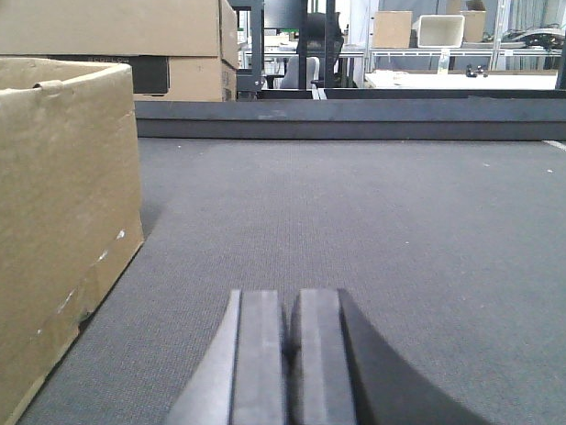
Q: which one is more distant the dark raised rail at column 358, row 120 or point column 282, row 336
Use a full sentence.
A: Of the dark raised rail at column 358, row 120 and point column 282, row 336, the more distant from the viewpoint is the dark raised rail at column 358, row 120.
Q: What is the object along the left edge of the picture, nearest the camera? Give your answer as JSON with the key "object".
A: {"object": "cardboard box"}
Q: What distance separates point column 235, row 233 from the camera? A rough figure will do. Use a full sentence.
A: Seen from the camera, point column 235, row 233 lies at a depth of 54 centimeters.
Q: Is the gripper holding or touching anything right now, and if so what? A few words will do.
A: Nothing that I can see
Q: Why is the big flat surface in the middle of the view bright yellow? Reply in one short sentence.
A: The surface isn't yellow; it's dark grey.
